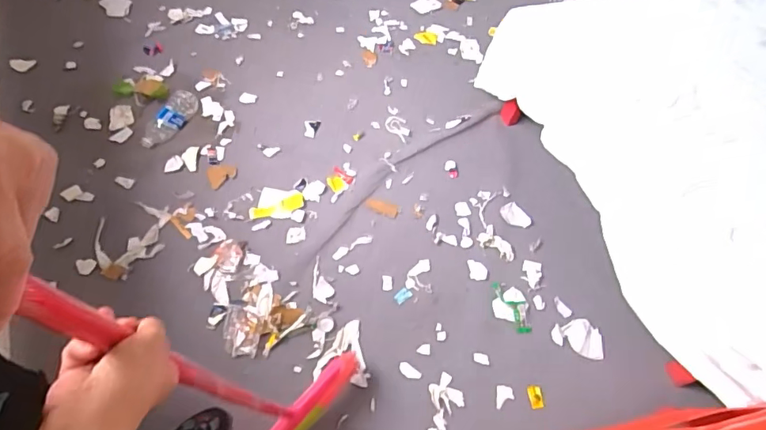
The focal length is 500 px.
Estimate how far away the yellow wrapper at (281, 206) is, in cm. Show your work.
Endpoints: (250, 219), (304, 198)
Real size ≈ 16.2 cm
Apparent size = √((304 − 250)² + (219 − 198)²) = 58 px
Distance from the camera = focal length × real size ÷ apparent size = 500 × 16.2 ÷ 58 = 139.7 cm
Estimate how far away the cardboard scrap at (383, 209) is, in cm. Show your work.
Endpoints: (365, 202), (398, 214)
Real size ≈ 10.1 cm
Apparent size = √((398 − 365)² + (214 − 202)²) = 35 px
Distance from the camera = focal length × real size ÷ apparent size = 500 × 10.1 ÷ 35 = 144.3 cm
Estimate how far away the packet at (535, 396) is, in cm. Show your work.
Endpoints: (533, 385), (538, 409)
Real size ≈ 6.0 cm
Apparent size = √((538 − 533)² + (409 − 385)²) = 25 px
Distance from the camera = focal length × real size ÷ apparent size = 500 × 6.0 ÷ 25 = 120.0 cm
